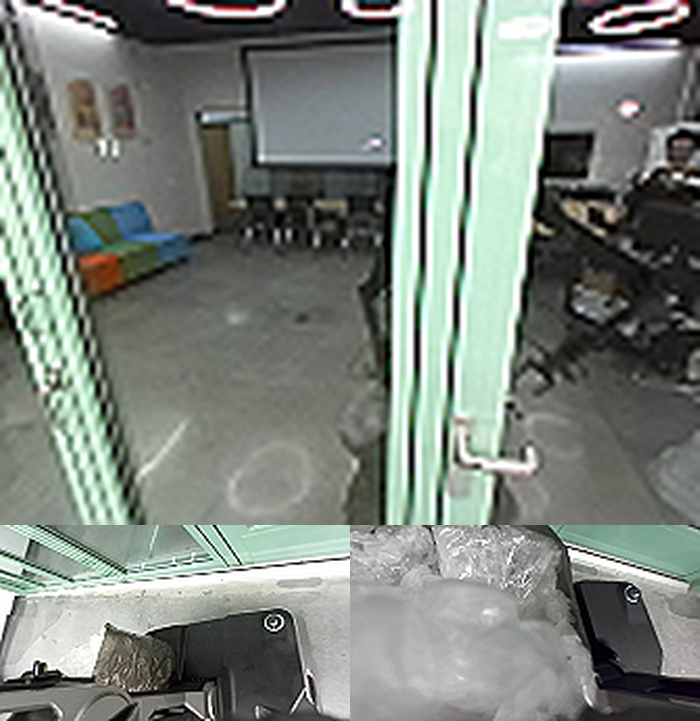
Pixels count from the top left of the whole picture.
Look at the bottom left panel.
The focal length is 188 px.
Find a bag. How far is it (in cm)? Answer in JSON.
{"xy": [132, 661], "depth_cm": 59.4}
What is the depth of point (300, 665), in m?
0.523
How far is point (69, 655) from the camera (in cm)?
64.1
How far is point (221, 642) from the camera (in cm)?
69.3
